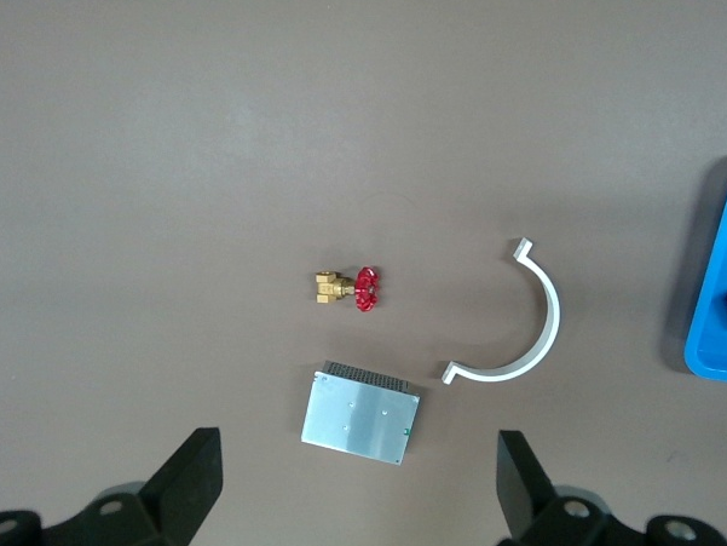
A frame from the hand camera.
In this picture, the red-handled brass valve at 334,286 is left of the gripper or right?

Left

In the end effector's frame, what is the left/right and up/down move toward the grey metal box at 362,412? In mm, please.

22 millimetres left, 136 millimetres down

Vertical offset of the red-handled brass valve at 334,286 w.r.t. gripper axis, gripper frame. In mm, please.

19 millimetres up

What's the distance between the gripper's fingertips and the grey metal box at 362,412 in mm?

420 millimetres

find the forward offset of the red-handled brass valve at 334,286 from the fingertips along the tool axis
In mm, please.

391 millimetres

